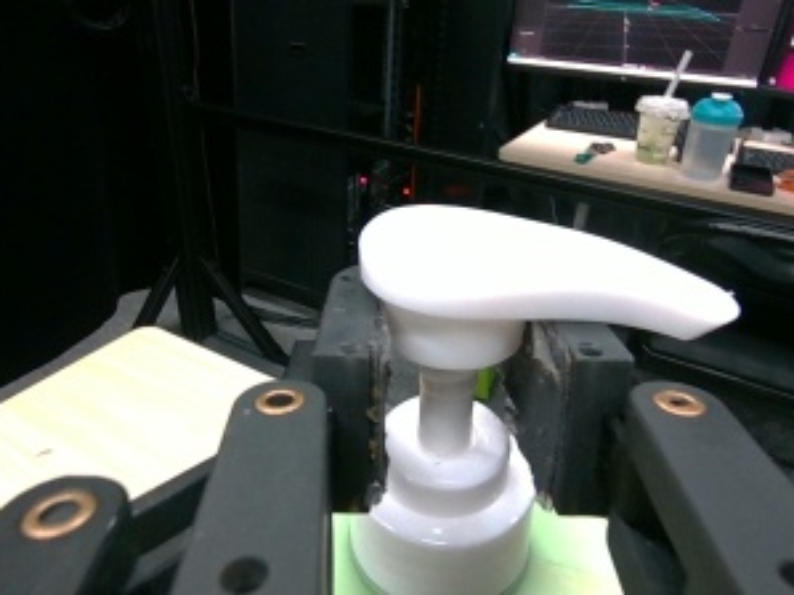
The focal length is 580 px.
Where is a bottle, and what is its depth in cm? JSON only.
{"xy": [715, 112], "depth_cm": 106.9}
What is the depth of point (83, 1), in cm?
132.1
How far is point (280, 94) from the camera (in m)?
1.633
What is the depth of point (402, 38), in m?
2.040
